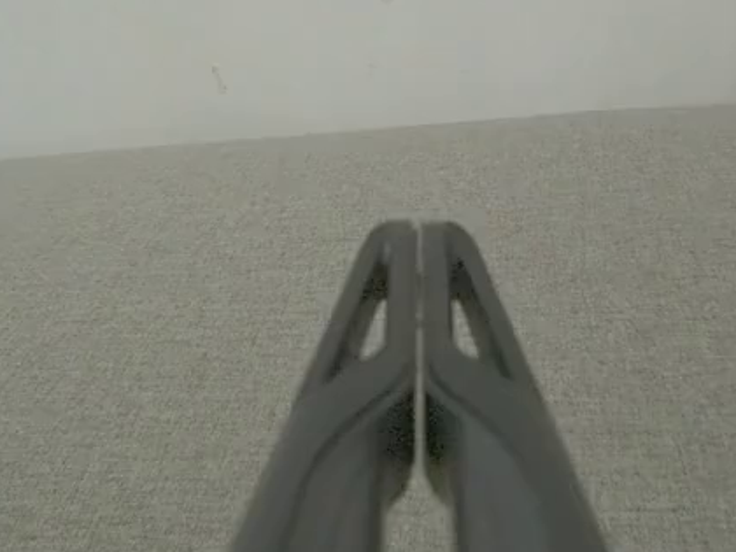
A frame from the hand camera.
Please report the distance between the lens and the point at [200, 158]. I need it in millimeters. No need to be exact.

466 mm.

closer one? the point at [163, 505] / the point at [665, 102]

The point at [163, 505].

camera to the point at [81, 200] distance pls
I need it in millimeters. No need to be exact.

439 mm.

